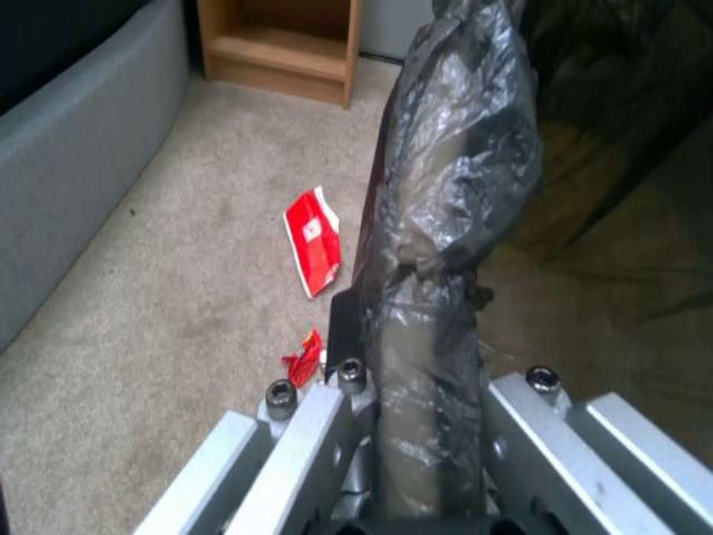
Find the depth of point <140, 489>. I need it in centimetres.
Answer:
About 40.4 cm
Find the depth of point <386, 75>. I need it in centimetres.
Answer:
About 111.2 cm
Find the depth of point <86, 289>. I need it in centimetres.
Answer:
About 52.1 cm
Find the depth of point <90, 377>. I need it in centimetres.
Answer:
About 45.3 cm
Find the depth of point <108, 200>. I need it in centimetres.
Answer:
About 60.2 cm
